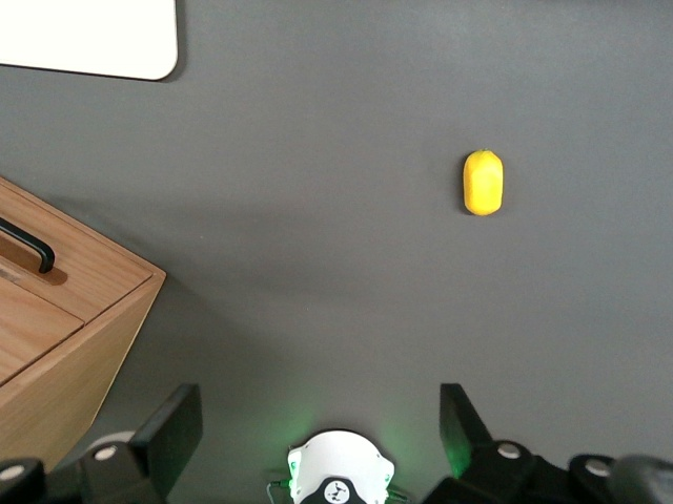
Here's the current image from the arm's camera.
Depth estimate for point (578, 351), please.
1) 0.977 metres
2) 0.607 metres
2
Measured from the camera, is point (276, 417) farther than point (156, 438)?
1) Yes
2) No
1
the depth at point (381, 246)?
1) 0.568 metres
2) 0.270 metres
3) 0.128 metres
1
